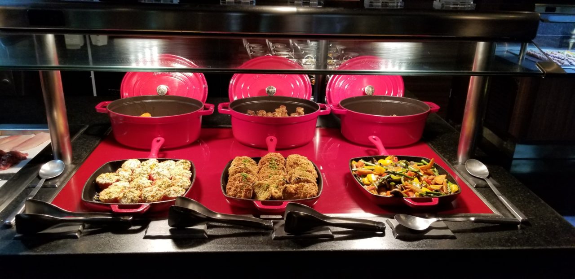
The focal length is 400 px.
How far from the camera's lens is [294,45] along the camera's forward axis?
4.95 feet

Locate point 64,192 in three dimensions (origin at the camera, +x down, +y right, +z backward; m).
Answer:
(0.18, -0.77, -1.38)

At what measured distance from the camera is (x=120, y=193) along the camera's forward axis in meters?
1.25

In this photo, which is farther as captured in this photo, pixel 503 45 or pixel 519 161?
pixel 519 161

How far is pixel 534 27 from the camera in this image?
125 centimetres

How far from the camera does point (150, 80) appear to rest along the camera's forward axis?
6.56 feet

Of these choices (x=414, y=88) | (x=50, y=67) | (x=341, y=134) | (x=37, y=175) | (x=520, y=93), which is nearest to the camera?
(x=50, y=67)

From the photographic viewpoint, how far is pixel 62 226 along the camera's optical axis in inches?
46.8

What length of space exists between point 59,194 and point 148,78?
81cm

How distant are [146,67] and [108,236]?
51 centimetres

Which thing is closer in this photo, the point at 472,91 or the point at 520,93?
the point at 472,91

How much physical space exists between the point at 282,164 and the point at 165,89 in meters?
0.80

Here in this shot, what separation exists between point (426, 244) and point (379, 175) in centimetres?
32

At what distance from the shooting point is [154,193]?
50.1 inches

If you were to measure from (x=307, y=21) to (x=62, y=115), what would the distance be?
0.95 meters

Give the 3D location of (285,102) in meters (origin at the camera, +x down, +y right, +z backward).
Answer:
(-0.18, -0.01, -1.88)

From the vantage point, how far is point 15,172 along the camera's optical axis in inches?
59.4

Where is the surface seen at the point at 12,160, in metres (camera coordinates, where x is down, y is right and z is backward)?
(0.08, -1.08, -1.57)

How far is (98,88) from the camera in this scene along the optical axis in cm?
376

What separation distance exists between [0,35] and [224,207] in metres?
0.88

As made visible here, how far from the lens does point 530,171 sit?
3271 mm

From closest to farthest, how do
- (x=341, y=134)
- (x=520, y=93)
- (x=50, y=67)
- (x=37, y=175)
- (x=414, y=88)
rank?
(x=50, y=67) < (x=37, y=175) < (x=341, y=134) < (x=520, y=93) < (x=414, y=88)

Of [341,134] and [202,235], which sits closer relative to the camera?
[202,235]
